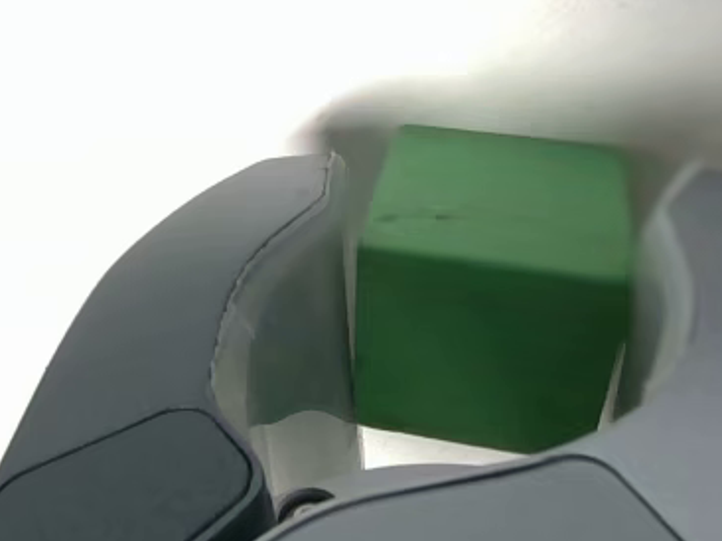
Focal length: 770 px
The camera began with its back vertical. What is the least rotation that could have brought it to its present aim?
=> ~50 deg
